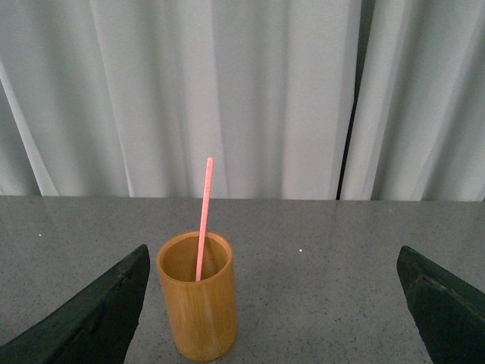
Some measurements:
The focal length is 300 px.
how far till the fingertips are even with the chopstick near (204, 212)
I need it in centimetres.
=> 20.6 cm.
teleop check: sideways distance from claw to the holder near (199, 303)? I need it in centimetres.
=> Left: 5.2 cm.
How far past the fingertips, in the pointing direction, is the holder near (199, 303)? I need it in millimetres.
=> 123 mm.
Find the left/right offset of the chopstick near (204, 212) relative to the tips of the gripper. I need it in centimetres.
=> Left: 5.2 cm.
